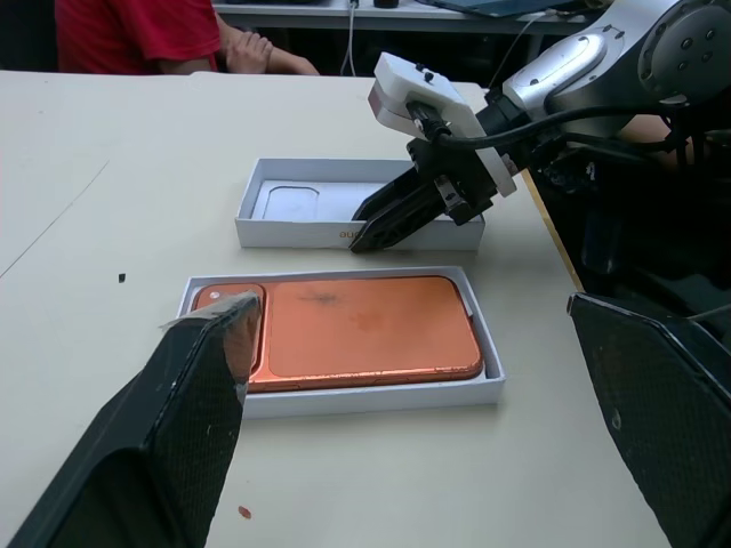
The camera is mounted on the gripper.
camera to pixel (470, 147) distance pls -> It's about 24.0 centimeters away.
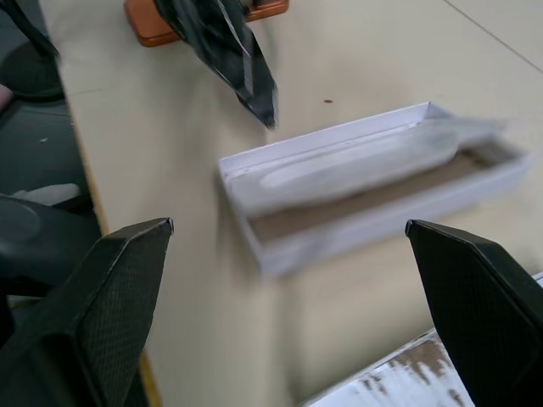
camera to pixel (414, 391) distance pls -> It's about 15.8 centimeters away.
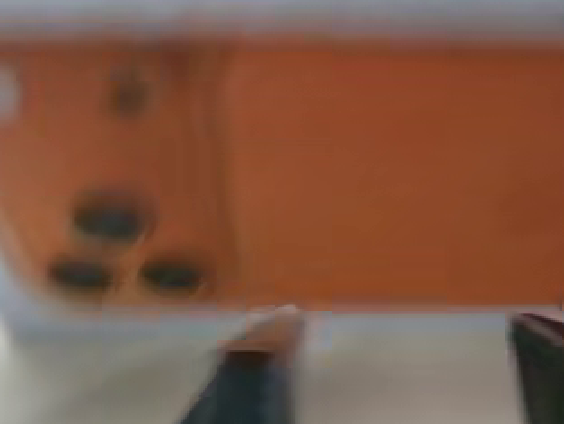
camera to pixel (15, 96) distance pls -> It's about 10.1 centimeters away.
